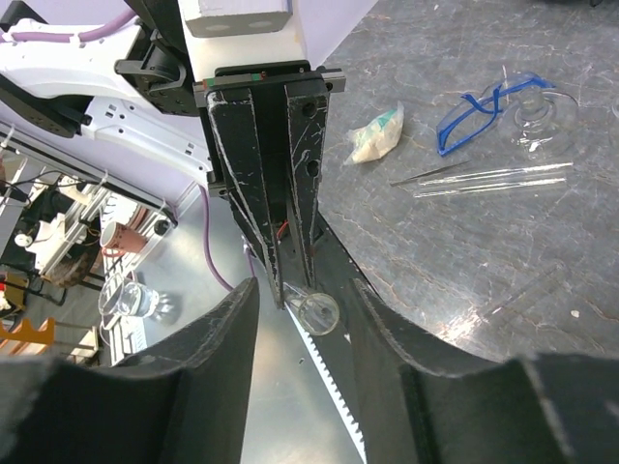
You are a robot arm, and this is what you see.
Prompt: What distance separates the point at (36, 205) from the camera? Roughly is fine. Reply in plain English.
Response: The estimated depth of the point at (36, 205) from the camera is 131 centimetres.

Prompt: I want to know how far the point at (357, 128) is from the point at (36, 205). Roughly is fine. Reply in plain English.
Response: A string stretched from the point at (357, 128) to the point at (36, 205) would measure 123 centimetres.

Prompt: How far is the point at (279, 138) from where the picture was taken? Roughly is fine. Reply in plain English.
Response: Measured from the camera, the point at (279, 138) is 21 centimetres away.

Prompt: What's the spatial distance between the point at (344, 420) and the point at (565, 100)? Roughly is fine. Reply in plain English.
Response: Measured in 3D, the distance from the point at (344, 420) to the point at (565, 100) is 44 centimetres.

Prompt: Find the depth of the point at (131, 132). Roughly is fine. Reply in plain English.
Response: The point at (131, 132) is at a depth of 48 centimetres.

Prompt: Can you tell how far the point at (344, 420) is from the camera? Roughly is fine. Reply in plain English.
Response: Seen from the camera, the point at (344, 420) lies at a depth of 47 centimetres.

